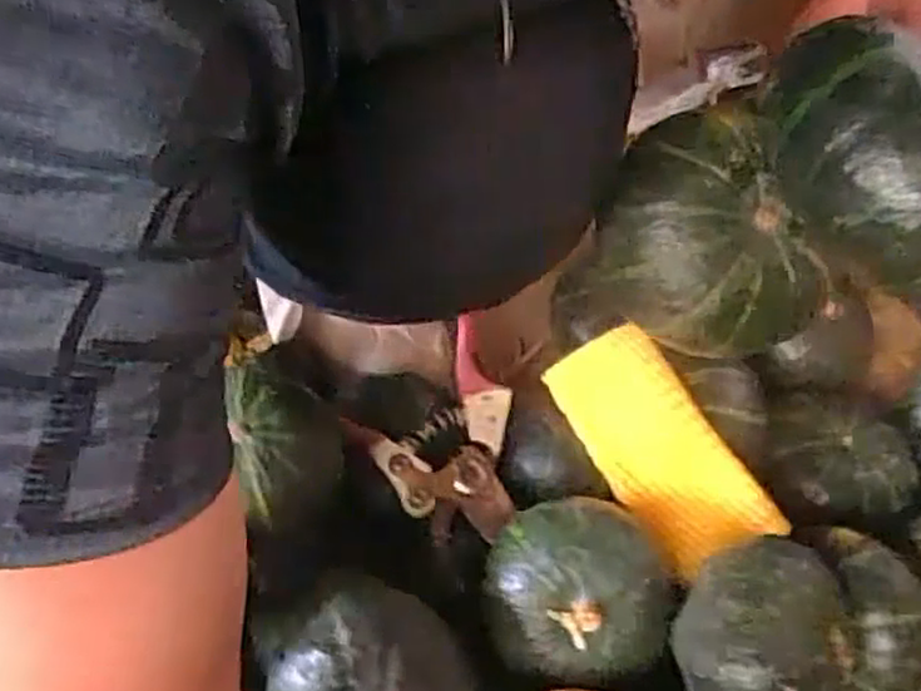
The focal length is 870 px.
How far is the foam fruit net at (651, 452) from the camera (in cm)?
47.3
